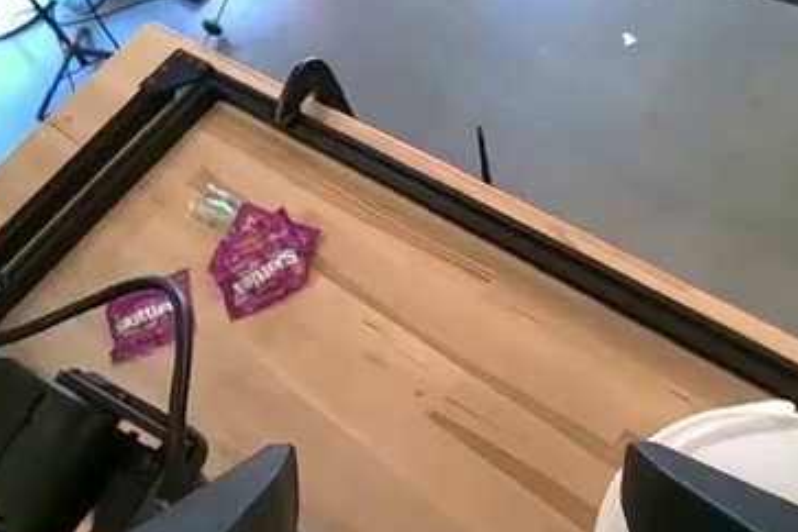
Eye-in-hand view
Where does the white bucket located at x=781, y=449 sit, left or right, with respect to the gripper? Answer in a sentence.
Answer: Relative to the end effector, the white bucket located at x=781, y=449 falls on the right.
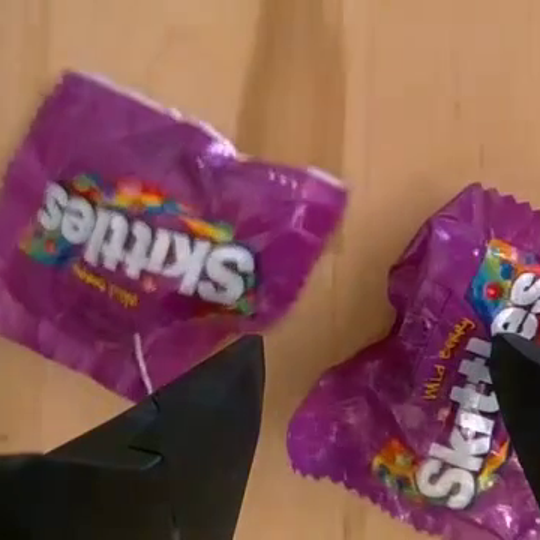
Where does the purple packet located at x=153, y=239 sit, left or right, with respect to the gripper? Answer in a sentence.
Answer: Relative to the end effector, the purple packet located at x=153, y=239 falls on the left.
